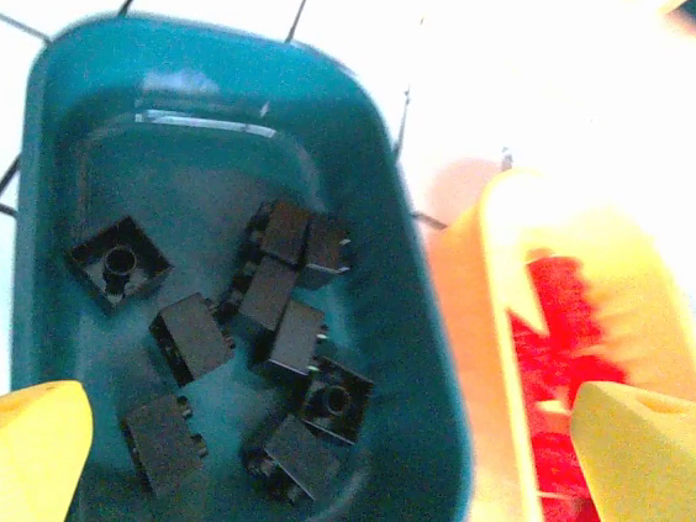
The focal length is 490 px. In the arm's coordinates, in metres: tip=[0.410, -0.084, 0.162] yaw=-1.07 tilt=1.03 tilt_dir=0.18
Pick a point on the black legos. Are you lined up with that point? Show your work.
Black legos: at (288, 325)
Going straight down, the gripper lands at: (188, 446)
Gap right in the image ≈ 0.039 m
Gap up in the image ≈ 0.052 m
Image right, in the arm's axes = (cos(yaw), sin(yaw)) = (cos(-1.07), sin(-1.07)) = (0.480, -0.877)
Image up, in the arm's axes = (-sin(yaw), cos(yaw)) = (0.877, 0.480)
Move = gap right * image right + gap up * image up = 0.039 * (0.480, -0.877) + 0.052 * (0.877, 0.480) = (0.064, -0.009) m
Goal = tip + move = (0.410, -0.084) + (0.064, -0.009) = (0.474, -0.093) m
Length of the move = sqrt(0.064^2 + (-0.009)^2) = 0.065 m
Lined up (within 0.02 m)? 0.065 >= 0.02, so no
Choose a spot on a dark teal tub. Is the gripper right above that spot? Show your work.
Dark teal tub: at (53, 177)
Going straight down, the gripper lands at: (188, 446)
Gap right in the image ≈ -0.070 m
Gap up in the image ≈ 0.103 m
Image right, in the arm's axes = (cos(yaw), sin(yaw)) = (cos(-1.07), sin(-1.07)) = (0.480, -0.877)
Image up, in the arm's axes = (-sin(yaw), cos(yaw)) = (0.877, 0.480)
Move = gap right * image right + gap up * image up = -0.070 * (0.480, -0.877) + 0.103 * (0.877, 0.480) = (0.057, 0.111) m
Goal = tip + move = (0.410, -0.084) + (0.057, 0.111) = (0.467, 0.027) m
Length of the move = sqrt(0.057^2 + 0.111^2) = 0.125 m
Lined up (within 0.02 m)? 0.125 >= 0.02, so no
